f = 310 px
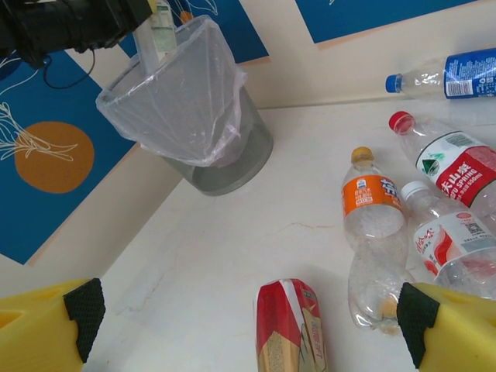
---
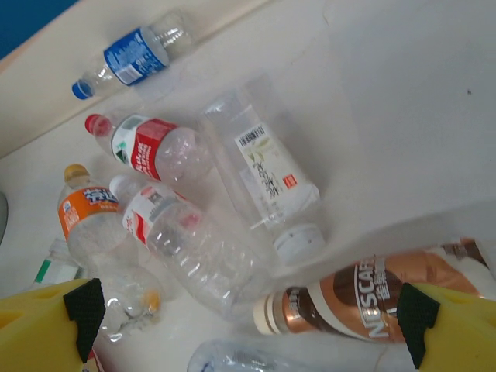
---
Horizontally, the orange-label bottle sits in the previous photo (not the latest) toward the right.
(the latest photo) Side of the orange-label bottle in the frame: left.
